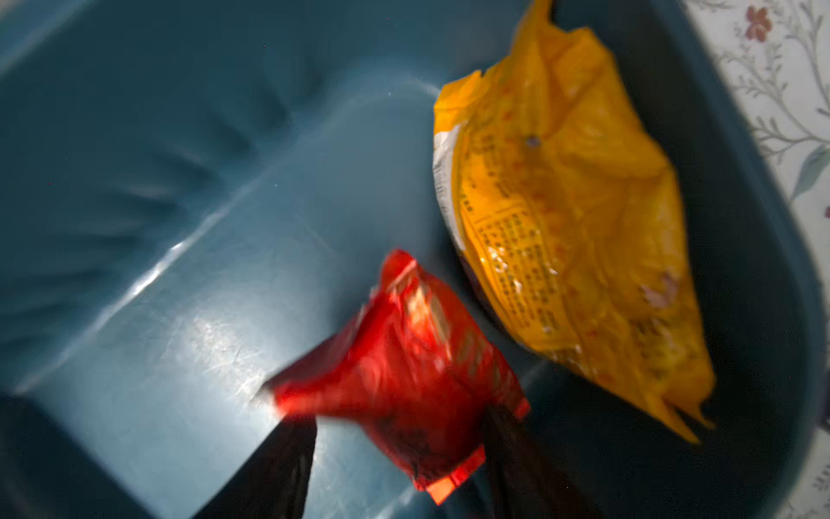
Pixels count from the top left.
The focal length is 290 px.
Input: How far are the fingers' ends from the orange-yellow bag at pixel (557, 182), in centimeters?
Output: 8.0cm.
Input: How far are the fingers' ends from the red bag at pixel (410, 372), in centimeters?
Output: 2.5cm.
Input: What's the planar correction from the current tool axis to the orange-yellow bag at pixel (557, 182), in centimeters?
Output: 3.6cm to the right, then 7.1cm up.
